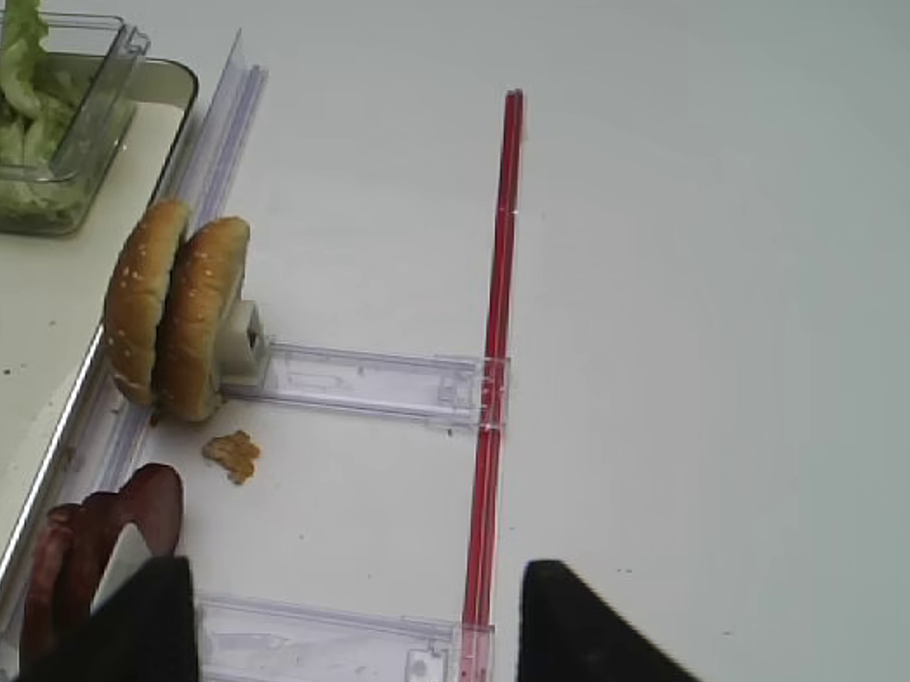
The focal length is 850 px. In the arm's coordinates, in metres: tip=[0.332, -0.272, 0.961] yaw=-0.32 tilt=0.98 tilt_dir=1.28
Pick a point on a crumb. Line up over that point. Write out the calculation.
Crumb: at (231, 455)
Where the gripper would land: below the picture
Gap right in the picture ≈ -0.066 m
Gap up in the picture ≈ 0.152 m
Picture right, in the arm's axes = (cos(yaw), sin(yaw)) = (cos(-0.32), sin(-0.32)) = (0.949, -0.315)
Picture up, in the arm's axes = (-sin(yaw), cos(yaw)) = (0.315, 0.949)
Move = gap right × picture right + gap up × picture up = -0.066 × (0.949, -0.315) + 0.152 × (0.315, 0.949) = (-0.015, 0.165) m
Goal = tip + move = (0.332, -0.272) + (-0.015, 0.165) = (0.317, -0.107) m
Distance to move = √((-0.015)² + 0.165²) = 0.166 m
Lined up before moving (within 0.02 m)? 0.166 ≥ 0.02, so no
